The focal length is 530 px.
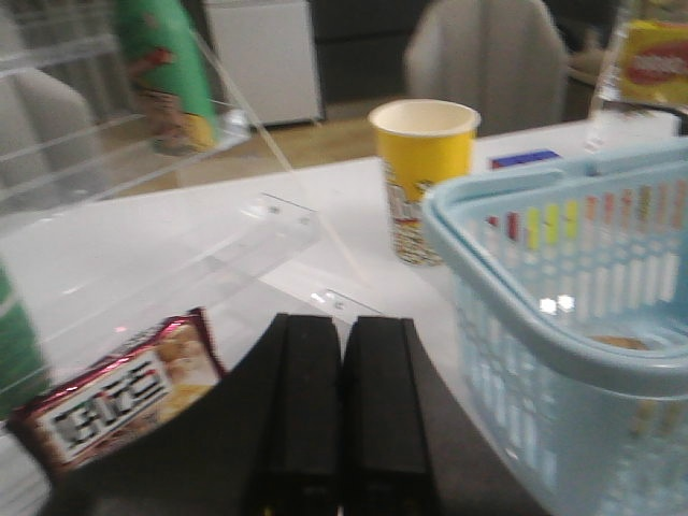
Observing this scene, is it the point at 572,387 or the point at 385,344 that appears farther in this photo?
the point at 572,387

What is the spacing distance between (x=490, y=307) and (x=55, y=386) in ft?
0.93

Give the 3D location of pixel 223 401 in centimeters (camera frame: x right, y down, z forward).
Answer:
(-1.8, 2.5, 8.0)

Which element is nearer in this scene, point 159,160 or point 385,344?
point 385,344

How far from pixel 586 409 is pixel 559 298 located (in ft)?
0.70

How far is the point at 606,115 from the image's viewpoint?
73.8 centimetres

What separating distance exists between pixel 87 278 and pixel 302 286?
28.5cm

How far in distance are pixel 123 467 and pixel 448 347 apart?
49.6cm

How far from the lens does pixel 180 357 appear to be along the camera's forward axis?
0.39 meters

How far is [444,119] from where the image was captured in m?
0.62

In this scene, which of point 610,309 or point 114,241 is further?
point 114,241

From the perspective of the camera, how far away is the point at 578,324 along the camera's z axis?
20.20 inches

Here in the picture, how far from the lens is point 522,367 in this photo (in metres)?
0.34

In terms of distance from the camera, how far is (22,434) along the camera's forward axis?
0.32 meters

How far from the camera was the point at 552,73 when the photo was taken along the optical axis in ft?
5.04

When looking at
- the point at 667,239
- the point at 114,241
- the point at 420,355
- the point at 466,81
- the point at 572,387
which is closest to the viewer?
the point at 420,355

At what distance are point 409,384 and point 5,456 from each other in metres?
0.50

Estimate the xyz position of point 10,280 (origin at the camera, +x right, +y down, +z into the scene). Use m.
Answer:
(-0.218, 0.030, 0.347)

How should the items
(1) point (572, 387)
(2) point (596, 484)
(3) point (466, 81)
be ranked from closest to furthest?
(1) point (572, 387) → (2) point (596, 484) → (3) point (466, 81)

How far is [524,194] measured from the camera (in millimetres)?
440

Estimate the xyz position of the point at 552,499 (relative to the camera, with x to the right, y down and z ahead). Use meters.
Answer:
(0.141, 0.181, 0.362)

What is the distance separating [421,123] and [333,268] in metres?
0.21

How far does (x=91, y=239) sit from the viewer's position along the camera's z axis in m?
0.78
